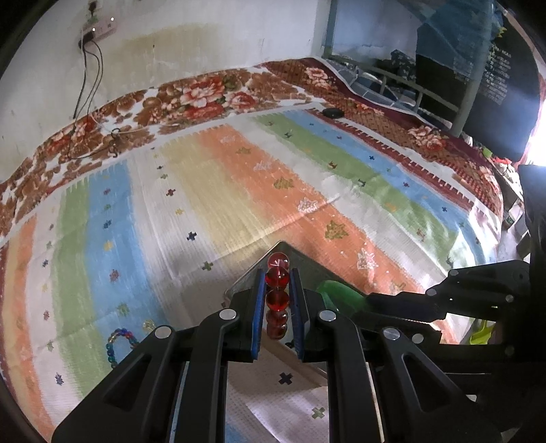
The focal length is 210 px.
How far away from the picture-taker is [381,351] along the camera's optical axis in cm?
6.1

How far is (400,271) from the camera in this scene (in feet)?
0.92

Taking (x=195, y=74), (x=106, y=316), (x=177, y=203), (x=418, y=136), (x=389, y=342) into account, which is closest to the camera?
(x=389, y=342)

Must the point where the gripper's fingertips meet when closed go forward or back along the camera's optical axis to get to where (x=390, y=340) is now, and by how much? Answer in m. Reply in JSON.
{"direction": "back", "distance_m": 0.070}

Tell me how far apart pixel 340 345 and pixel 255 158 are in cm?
43.1

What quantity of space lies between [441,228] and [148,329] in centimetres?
53.4

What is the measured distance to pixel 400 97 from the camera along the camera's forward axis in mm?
811

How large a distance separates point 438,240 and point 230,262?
380mm

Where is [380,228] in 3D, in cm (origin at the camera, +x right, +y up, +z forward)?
(17.9, -0.6, 33.1)

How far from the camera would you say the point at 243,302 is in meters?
0.09

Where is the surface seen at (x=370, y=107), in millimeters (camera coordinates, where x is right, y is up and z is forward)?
(400, 504, 731)

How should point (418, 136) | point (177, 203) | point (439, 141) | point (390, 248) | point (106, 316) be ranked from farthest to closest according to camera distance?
point (418, 136) > point (439, 141) > point (177, 203) > point (390, 248) > point (106, 316)

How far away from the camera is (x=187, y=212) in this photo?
12.80 inches

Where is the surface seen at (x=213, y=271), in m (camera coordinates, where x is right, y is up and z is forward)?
(-0.085, -0.062, 0.268)

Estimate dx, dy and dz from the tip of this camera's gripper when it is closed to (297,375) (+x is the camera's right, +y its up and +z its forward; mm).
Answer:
(24, -131, 57)

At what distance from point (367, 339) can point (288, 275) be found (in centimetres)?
6.0

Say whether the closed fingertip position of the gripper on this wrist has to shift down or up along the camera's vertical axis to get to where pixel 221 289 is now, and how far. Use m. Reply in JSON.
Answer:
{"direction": "down", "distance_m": 0.048}

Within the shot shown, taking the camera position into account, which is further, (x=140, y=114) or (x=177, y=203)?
(x=140, y=114)

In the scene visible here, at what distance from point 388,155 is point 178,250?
1.846 ft

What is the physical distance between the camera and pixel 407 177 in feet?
1.46

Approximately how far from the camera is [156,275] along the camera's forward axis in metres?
0.25

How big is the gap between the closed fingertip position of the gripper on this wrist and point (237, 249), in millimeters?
171

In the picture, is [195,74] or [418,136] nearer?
[418,136]

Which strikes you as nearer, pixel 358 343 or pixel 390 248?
pixel 358 343

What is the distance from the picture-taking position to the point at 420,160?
1.644 ft

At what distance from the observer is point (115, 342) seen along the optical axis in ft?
0.59

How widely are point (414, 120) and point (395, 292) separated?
781mm
